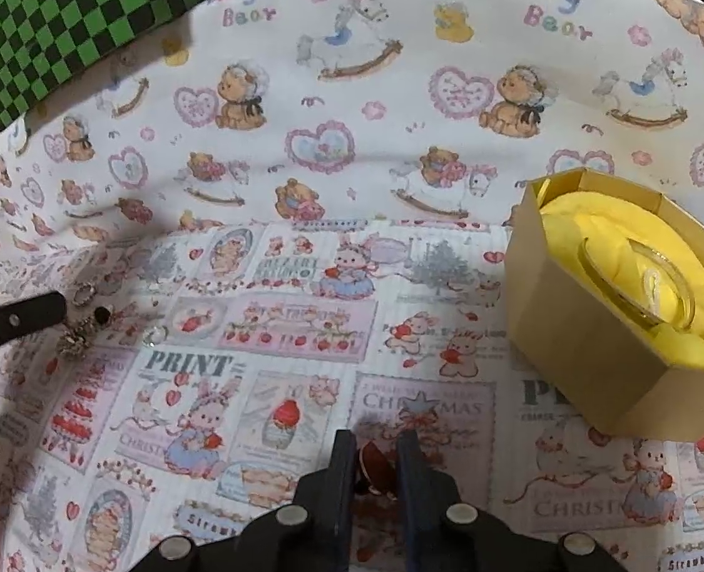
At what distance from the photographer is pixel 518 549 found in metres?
0.06

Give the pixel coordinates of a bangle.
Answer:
(636,286)

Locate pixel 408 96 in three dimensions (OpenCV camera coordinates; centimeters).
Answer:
(2.4, -8.7, 15.8)

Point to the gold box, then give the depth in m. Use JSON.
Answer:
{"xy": [616, 358], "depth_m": 0.089}

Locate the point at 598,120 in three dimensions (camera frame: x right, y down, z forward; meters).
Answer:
(0.108, -0.080, 0.135)

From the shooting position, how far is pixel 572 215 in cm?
14.4

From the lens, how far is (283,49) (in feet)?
0.49

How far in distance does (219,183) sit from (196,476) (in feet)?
0.53

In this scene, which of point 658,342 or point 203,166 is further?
point 203,166

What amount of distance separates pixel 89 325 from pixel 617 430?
280mm

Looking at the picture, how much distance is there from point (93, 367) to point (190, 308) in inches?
2.74

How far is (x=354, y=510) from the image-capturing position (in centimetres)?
10.9

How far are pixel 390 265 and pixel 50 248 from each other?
1.140ft

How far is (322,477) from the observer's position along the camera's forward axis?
0.09 metres

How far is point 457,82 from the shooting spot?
148 millimetres

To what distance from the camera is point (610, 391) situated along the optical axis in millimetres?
94

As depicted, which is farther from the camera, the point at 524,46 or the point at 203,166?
the point at 203,166

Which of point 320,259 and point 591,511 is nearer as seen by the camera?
point 591,511

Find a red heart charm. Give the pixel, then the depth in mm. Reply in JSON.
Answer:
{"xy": [375, 469], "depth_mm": 109}

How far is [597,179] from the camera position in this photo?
15.3 centimetres
